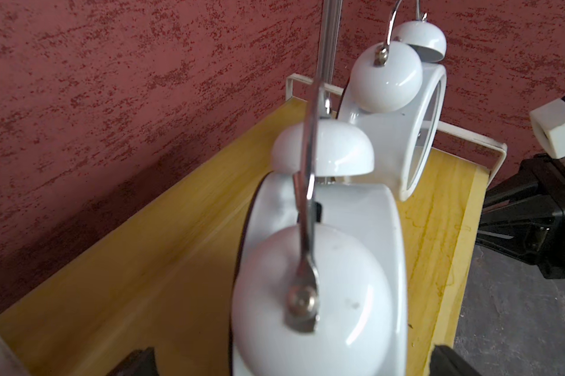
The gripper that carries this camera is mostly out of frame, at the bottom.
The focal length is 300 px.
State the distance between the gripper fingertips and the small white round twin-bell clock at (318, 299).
Something like 0.037 m.
